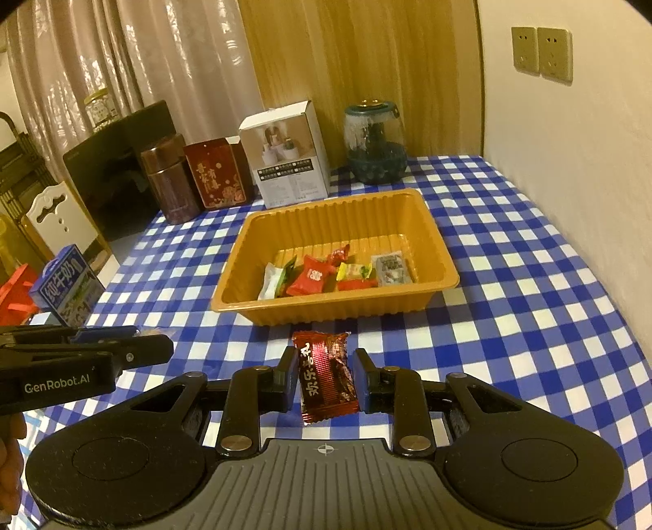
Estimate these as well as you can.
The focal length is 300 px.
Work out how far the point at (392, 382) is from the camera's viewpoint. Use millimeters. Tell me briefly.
Roughly 93 millimetres from the viewpoint.
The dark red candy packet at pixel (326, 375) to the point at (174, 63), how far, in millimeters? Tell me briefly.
roughly 1680 millimetres
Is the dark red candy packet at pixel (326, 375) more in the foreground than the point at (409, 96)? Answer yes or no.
Yes
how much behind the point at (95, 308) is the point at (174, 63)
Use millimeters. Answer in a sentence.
The point at (174, 63) is farther by 635 millimetres.
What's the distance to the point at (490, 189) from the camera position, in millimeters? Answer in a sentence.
That's 524 millimetres.
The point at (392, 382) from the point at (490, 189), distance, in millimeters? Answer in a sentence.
It's about 572 millimetres.
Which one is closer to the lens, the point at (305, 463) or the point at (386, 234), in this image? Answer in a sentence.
The point at (305, 463) is nearer.
